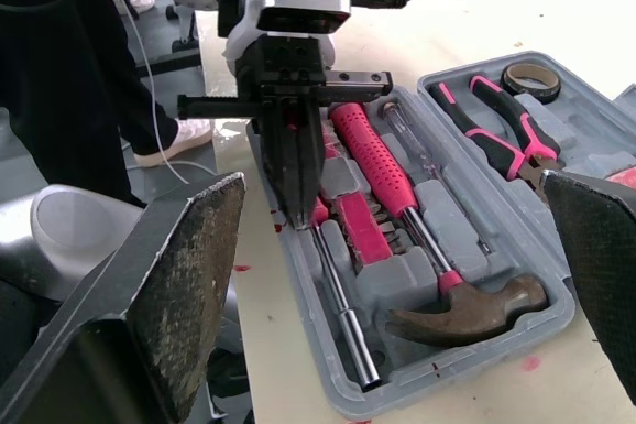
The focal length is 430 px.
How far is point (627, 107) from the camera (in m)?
0.29
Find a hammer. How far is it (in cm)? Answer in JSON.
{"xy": [478, 316], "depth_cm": 19.1}
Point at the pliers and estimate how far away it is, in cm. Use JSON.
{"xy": [539, 153], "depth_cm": 26.2}
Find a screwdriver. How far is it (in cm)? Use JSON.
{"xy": [368, 373], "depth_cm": 17.4}
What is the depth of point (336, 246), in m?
0.22
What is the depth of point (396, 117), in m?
0.30
